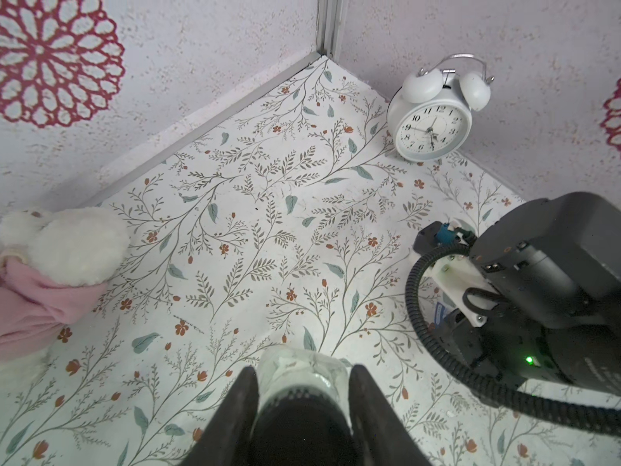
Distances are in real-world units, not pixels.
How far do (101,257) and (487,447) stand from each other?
451 mm

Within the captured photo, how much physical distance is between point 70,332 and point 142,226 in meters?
0.144

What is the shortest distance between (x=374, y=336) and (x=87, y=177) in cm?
46.9

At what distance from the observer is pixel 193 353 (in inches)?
12.24

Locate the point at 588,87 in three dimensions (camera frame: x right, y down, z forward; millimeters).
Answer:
(360, -177, 339)

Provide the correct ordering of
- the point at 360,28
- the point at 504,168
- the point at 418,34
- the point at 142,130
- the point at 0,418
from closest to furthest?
the point at 0,418
the point at 142,130
the point at 418,34
the point at 504,168
the point at 360,28

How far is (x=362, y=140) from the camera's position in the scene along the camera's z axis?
0.442 meters

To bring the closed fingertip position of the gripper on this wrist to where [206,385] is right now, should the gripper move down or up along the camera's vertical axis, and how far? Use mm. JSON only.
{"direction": "down", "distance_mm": 114}

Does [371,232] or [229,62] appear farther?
[229,62]

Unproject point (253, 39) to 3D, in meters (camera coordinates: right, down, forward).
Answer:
(-0.101, -0.320, 0.455)

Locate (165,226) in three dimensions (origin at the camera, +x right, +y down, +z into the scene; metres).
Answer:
(-0.209, -0.008, 0.372)

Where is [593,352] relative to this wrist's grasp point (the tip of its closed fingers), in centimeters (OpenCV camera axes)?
(16.3, 1.4, 5.5)

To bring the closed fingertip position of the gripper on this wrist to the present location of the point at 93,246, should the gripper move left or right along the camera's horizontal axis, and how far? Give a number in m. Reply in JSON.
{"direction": "left", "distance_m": 0.223}

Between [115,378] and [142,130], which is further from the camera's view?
[142,130]

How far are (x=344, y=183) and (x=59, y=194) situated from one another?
0.424 metres

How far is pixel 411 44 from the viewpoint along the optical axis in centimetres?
45.8

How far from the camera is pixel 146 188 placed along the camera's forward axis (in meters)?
0.396

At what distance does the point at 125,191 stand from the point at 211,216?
0.142m

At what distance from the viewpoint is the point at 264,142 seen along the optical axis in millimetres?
437

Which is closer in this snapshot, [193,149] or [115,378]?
[115,378]

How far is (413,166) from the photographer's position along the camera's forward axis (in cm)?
42.4

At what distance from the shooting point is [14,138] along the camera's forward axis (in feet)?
1.003

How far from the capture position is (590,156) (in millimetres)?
379

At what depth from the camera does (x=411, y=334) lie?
1.063 feet

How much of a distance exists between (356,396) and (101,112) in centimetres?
45.8

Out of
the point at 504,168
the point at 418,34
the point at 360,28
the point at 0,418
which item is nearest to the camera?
the point at 0,418

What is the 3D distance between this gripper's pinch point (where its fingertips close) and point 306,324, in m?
0.237
